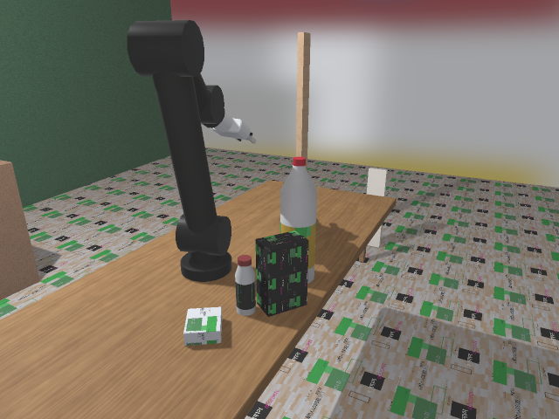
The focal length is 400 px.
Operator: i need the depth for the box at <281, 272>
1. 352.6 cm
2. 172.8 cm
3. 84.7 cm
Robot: 3
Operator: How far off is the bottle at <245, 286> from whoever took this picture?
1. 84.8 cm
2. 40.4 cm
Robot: 1
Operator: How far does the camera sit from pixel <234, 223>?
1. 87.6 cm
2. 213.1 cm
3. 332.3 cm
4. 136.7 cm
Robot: 4
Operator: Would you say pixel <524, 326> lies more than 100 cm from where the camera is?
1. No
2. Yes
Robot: 2
